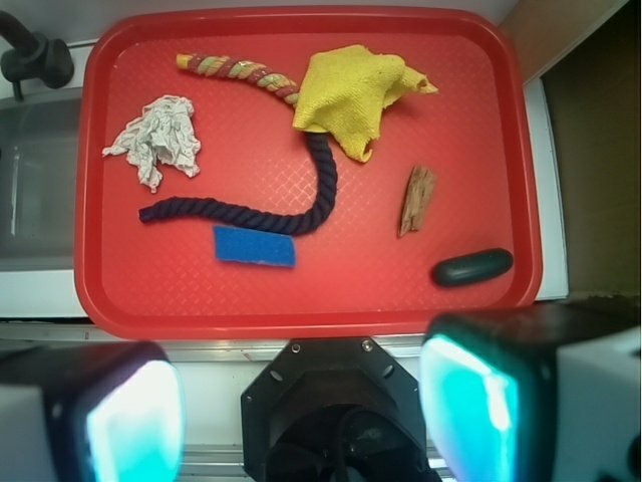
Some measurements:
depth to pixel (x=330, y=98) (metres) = 0.263
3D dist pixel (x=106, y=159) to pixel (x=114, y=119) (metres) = 0.038
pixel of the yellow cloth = (x=356, y=96)
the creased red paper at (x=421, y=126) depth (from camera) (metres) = not found
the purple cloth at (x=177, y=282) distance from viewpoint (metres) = not visible
